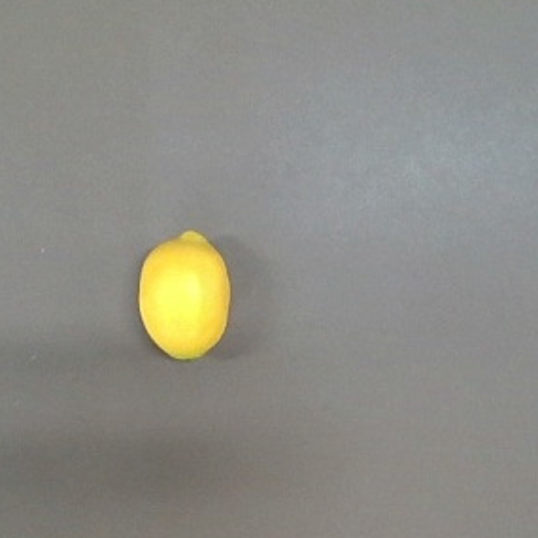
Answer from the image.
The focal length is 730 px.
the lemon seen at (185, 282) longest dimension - 9 centimeters
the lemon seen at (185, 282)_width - 6 centimeters
